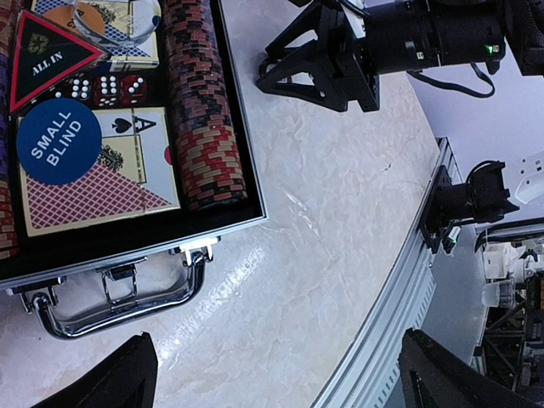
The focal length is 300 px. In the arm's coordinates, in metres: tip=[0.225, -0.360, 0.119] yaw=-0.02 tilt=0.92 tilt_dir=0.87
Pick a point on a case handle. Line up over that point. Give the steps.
Case handle: at (108, 316)
Spot straight below the gripper: (166, 312)
Offset right in the image ~ -0.040 m
Offset up in the image ~ -0.001 m
Image right, in the arm's axes = (cos(yaw), sin(yaw)) = (cos(-0.02), sin(-0.02)) = (1.000, -0.020)
Image up, in the arm's axes = (-sin(yaw), cos(yaw)) = (0.020, 1.000)
Move = offset right * image right + offset up * image up = -0.040 * (1.000, -0.020) + (-0.001) * (0.020, 1.000) = (-0.040, 0.000) m
New position = tip + move = (0.225, -0.360) + (-0.040, 0.000) = (0.185, -0.360) m
Length of the move = sqrt((-0.040)**2 + 0.000**2) = 0.040 m
Lined up before moving (within 0.02 m)? 0.040 >= 0.02, so no
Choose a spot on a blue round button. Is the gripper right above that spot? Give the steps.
Blue round button: at (59, 135)
Spot straight below the gripper: (166, 312)
Offset right in the image ~ -0.078 m
Offset up in the image ~ 0.093 m
Image right, in the arm's axes = (cos(yaw), sin(yaw)) = (cos(-0.02), sin(-0.02)) = (1.000, -0.020)
Image up, in the arm's axes = (-sin(yaw), cos(yaw)) = (0.020, 1.000)
Move = offset right * image right + offset up * image up = -0.078 * (1.000, -0.020) + 0.093 * (0.020, 1.000) = (-0.076, 0.095) m
New position = tip + move = (0.225, -0.360) + (-0.076, 0.095) = (0.149, -0.265) m
Length of the move = sqrt((-0.076)**2 + 0.095**2) = 0.122 m
Lined up (within 0.02 m)? 0.122 >= 0.02, so no
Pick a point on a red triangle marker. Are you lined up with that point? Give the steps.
Red triangle marker: at (48, 54)
Spot straight below the gripper: (166, 312)
Offset right in the image ~ -0.098 m
Offset up in the image ~ 0.135 m
Image right, in the arm's axes = (cos(yaw), sin(yaw)) = (cos(-0.02), sin(-0.02)) = (1.000, -0.020)
Image up, in the arm's axes = (-sin(yaw), cos(yaw)) = (0.020, 1.000)
Move = offset right * image right + offset up * image up = -0.098 * (1.000, -0.020) + 0.135 * (0.020, 1.000) = (-0.095, 0.137) m
New position = tip + move = (0.225, -0.360) + (-0.095, 0.137) = (0.130, -0.223) m
Length of the move = sqrt((-0.095)**2 + 0.137**2) = 0.167 m
Lined up (within 0.02 m)? 0.167 >= 0.02, so no
